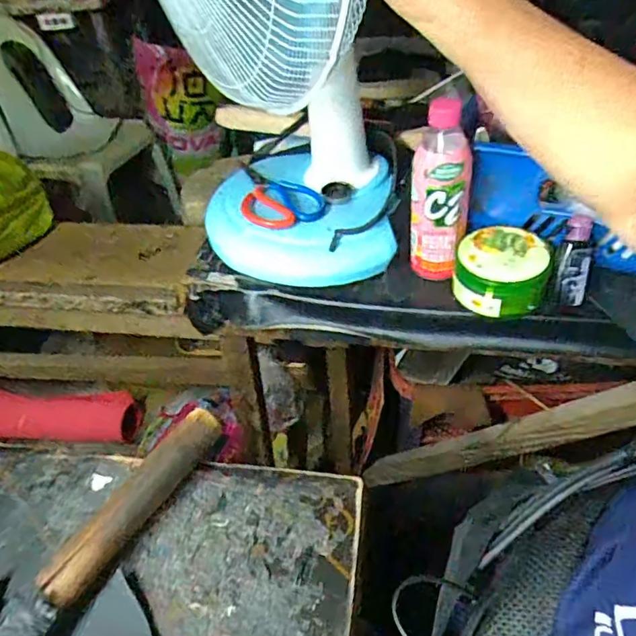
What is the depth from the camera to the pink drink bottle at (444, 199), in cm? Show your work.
Edge pixels: (445, 95), (438, 280)
True size across the view ≈ 20.3 cm
Apparent size = sqrt((445 - 438)^2 + (280 - 95)^2) = 185 px
Focal length ≈ 530 px
Depth = focal length * true size / apparent size = 530 * 20.3 / 185 = 58.2 cm
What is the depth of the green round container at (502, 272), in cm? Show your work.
Edge pixels: (453, 272), (551, 272)
True size across the view ≈ 11.0 cm
Apparent size = 551 - 453 = 98 px
Depth = focal length * true size / apparent size = 530 * 11.0 / 98 = 59.5 cm
